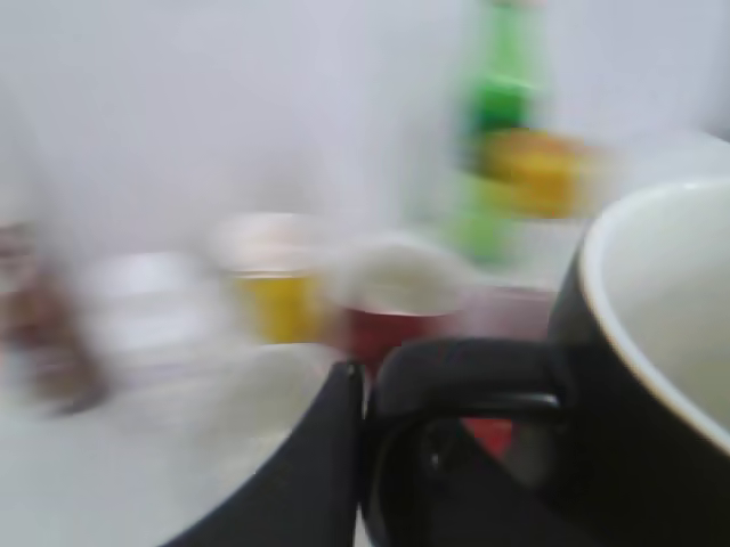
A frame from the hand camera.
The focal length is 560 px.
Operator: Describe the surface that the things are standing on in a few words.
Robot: a plain white surface
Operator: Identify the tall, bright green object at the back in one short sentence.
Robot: It looks like a green bottle.
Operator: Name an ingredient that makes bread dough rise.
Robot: yeast
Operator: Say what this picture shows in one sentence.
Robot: A dark mug is close to the camera by the black gripper, with a blurry group of colourful cups, bottles and other items behind it on a white surface.
Operator: Between the point at column 87, row 150 and the point at column 616, row 383, which is at greater depth? Return JSON.
Robot: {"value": "point at column 87, row 150"}
